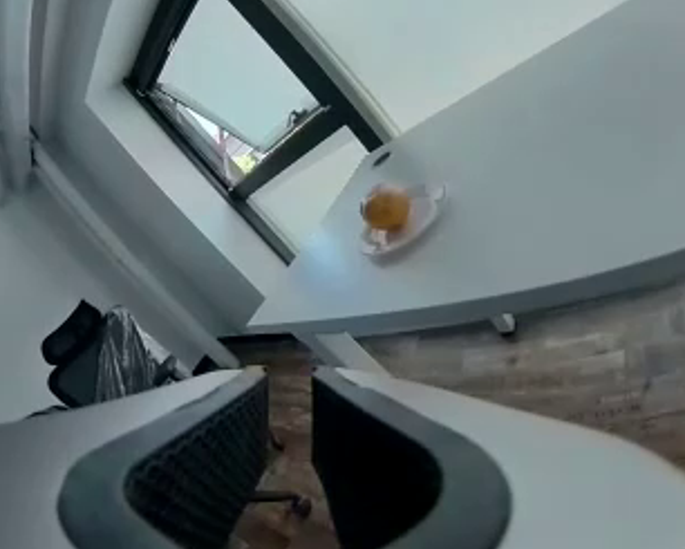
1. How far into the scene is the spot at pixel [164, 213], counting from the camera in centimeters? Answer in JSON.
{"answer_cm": 164}
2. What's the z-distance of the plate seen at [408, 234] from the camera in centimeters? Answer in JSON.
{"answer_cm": 44}
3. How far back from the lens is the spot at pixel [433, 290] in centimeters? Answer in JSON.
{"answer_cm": 34}
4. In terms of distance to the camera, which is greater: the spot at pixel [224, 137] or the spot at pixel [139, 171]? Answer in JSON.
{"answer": "spot at pixel [224, 137]"}
